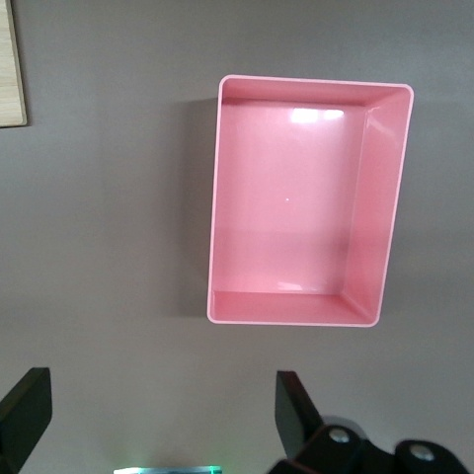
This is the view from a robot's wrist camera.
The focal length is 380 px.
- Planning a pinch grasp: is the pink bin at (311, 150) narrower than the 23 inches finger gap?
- Yes
